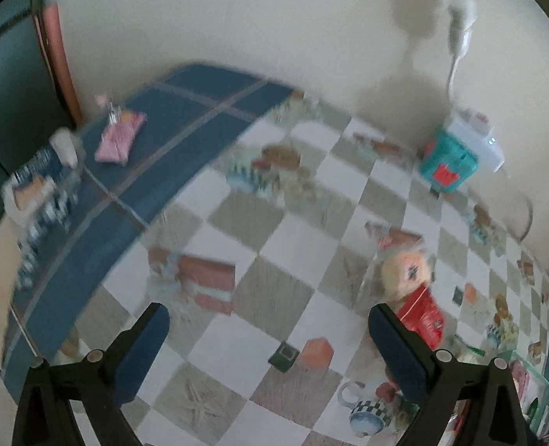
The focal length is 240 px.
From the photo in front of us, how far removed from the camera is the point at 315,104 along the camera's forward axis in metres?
0.387

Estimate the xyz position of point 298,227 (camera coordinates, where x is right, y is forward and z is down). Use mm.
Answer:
(26, 256, 5)

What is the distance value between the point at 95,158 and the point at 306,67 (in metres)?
0.380

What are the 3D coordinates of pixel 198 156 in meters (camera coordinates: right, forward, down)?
(-0.098, 0.290, -0.087)

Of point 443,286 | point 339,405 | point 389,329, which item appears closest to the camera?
point 389,329

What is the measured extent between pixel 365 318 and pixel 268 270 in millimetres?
110

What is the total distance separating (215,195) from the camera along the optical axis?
0.861ft

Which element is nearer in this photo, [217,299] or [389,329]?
[389,329]

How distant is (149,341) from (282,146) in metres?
0.292

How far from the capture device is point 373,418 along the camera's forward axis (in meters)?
0.159

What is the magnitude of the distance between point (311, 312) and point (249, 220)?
11.4 cm

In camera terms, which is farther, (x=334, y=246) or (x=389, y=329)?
(x=334, y=246)

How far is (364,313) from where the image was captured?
216 mm

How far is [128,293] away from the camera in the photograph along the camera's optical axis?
0.632 ft

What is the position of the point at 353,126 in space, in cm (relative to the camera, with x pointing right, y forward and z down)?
(13.6, 37.1, -16.6)

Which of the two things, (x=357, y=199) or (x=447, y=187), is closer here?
(x=357, y=199)

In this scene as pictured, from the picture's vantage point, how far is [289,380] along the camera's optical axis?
0.579 ft

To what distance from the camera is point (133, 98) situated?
0.357 m

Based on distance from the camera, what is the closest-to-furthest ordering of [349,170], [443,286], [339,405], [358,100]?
[339,405] < [443,286] < [349,170] < [358,100]

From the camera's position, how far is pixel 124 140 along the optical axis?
265 millimetres

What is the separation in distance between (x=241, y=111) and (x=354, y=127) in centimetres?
19.1

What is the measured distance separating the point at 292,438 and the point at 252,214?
23.1cm

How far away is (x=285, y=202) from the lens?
27.0 cm
